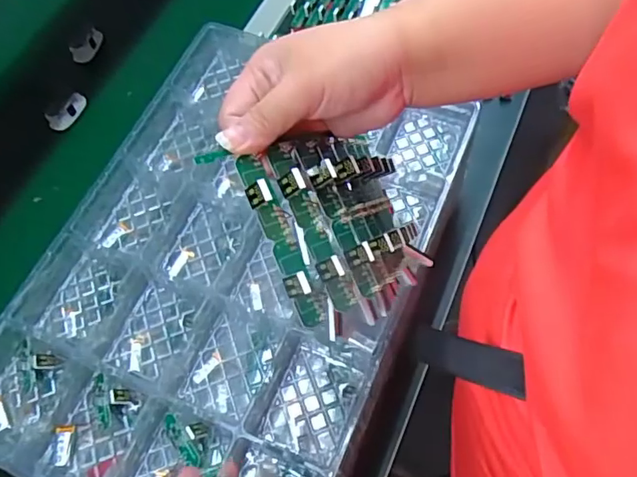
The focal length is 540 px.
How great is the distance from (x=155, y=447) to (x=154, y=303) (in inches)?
4.84

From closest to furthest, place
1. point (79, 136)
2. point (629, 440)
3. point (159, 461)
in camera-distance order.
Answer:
point (629, 440) → point (159, 461) → point (79, 136)

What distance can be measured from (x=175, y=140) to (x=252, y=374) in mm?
262

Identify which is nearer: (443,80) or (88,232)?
(443,80)

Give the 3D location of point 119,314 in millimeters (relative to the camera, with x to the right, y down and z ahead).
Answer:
(-179, 69, 483)

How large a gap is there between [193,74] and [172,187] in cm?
14.6

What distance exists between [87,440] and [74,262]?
16.2 centimetres

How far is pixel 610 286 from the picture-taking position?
0.633 ft

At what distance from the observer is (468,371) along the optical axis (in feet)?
1.063

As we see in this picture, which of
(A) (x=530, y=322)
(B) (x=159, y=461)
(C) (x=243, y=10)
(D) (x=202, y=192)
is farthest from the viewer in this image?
(C) (x=243, y=10)

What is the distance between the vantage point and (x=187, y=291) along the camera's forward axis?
484mm

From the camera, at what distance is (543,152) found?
3.741ft

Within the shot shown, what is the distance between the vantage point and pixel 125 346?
47.0 cm

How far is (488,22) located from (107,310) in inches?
15.32

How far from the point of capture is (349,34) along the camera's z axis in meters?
0.282

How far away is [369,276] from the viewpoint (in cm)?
31.1

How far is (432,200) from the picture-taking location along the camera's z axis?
1.681 ft

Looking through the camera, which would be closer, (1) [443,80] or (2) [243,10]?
(1) [443,80]

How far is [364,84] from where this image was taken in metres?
0.283

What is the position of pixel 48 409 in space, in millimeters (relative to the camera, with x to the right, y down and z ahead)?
(-226, 143, 450)

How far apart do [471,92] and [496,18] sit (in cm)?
4.4

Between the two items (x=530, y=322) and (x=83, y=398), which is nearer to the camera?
(x=530, y=322)

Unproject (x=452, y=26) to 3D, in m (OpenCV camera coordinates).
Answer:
(0.071, -0.113, 0.286)
